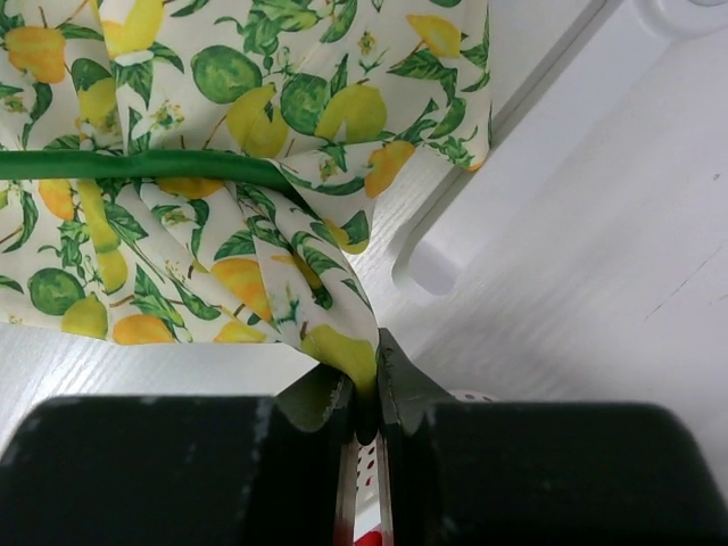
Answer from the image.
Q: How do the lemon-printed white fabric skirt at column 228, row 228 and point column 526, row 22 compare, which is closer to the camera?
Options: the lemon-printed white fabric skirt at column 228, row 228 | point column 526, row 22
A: the lemon-printed white fabric skirt at column 228, row 228
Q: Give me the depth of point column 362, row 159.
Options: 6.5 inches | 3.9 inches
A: 6.5 inches
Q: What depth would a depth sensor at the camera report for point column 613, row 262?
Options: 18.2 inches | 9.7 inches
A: 9.7 inches
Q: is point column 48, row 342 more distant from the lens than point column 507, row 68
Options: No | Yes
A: Yes
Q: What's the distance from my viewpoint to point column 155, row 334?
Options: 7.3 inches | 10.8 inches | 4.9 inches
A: 7.3 inches
